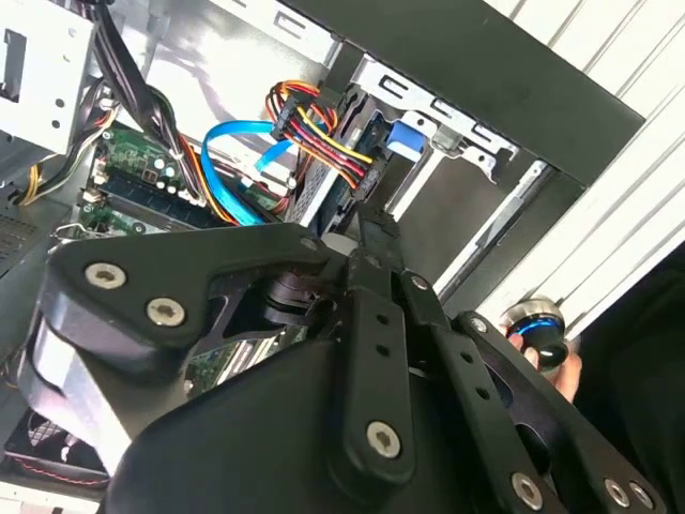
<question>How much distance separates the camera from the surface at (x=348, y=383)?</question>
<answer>70 mm</answer>
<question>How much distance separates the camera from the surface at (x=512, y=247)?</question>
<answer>217 mm</answer>
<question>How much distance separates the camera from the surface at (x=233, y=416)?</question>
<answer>63 mm</answer>
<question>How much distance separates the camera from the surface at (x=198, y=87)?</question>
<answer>334 mm</answer>
